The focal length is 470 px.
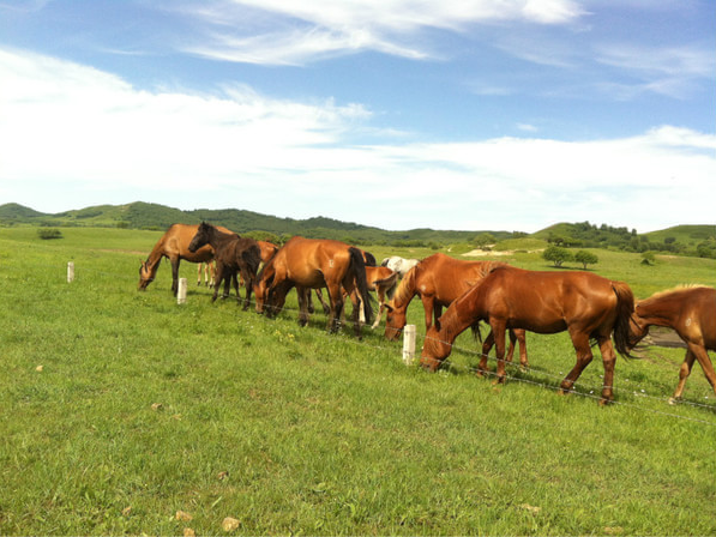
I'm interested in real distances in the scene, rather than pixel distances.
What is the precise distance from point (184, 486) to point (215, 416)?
6.04 feet

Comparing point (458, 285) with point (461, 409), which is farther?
point (458, 285)

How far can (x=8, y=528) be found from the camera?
420cm

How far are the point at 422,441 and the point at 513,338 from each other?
21.8 ft

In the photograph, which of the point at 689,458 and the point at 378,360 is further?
the point at 378,360

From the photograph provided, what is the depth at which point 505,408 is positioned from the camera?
821 centimetres

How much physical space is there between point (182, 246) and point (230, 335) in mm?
8611

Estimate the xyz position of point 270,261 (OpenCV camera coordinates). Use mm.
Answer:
(-2833, -207, 15130)

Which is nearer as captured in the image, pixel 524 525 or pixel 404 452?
pixel 524 525

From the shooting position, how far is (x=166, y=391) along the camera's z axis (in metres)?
7.64

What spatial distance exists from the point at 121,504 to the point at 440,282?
9.85 meters

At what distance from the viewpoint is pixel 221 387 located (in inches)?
318

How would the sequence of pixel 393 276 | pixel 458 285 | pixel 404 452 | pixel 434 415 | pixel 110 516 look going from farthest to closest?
pixel 393 276 > pixel 458 285 > pixel 434 415 > pixel 404 452 > pixel 110 516

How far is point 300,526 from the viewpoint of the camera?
447cm

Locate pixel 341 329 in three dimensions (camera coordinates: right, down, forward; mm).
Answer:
(-487, 1768, 13600)

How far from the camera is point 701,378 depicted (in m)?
15.1

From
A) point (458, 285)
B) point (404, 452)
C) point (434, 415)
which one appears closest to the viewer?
point (404, 452)

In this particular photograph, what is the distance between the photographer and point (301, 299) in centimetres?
1497

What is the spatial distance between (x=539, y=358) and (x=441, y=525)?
37.3 ft

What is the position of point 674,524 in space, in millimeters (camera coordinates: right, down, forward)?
(3427, 2773, 5062)

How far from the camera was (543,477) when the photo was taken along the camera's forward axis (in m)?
5.88

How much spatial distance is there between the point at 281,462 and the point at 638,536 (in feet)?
12.8

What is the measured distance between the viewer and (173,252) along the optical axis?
1910 centimetres
